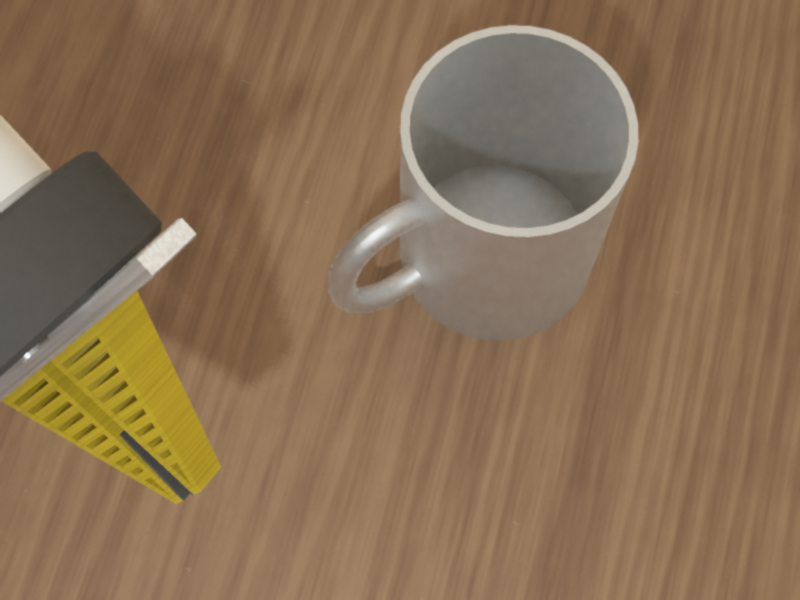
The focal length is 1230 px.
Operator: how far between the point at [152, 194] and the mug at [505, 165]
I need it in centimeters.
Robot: 14.7 centimetres
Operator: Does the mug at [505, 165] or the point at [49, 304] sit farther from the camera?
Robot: The mug at [505, 165]
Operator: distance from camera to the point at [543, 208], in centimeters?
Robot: 50.6 centimetres
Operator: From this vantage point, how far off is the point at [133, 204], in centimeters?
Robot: 32.4 centimetres
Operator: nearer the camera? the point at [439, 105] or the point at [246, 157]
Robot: The point at [439, 105]
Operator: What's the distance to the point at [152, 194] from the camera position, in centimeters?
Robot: 51.3 centimetres
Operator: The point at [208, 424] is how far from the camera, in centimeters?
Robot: 47.8 centimetres
